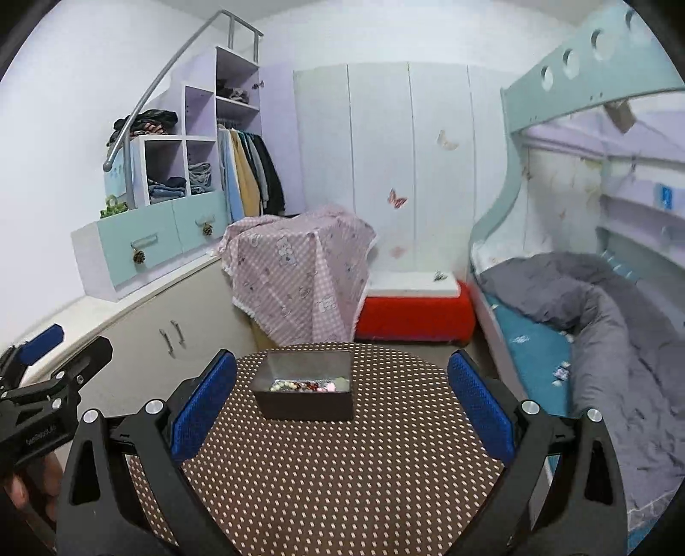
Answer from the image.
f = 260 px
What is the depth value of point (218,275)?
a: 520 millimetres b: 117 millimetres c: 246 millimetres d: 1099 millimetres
d
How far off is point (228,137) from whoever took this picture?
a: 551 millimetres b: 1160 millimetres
b
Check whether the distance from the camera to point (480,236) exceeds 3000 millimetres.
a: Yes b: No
b
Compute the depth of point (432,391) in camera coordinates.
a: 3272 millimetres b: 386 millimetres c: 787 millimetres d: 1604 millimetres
b
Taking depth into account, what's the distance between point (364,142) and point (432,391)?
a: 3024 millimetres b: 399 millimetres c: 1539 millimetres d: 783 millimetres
c
